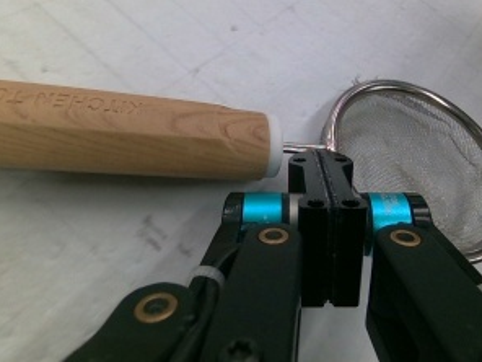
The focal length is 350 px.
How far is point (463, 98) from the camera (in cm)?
16.3
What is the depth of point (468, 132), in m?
0.14
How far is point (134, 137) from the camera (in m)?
0.08
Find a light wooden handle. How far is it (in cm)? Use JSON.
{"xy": [13, 124], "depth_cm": 7.5}
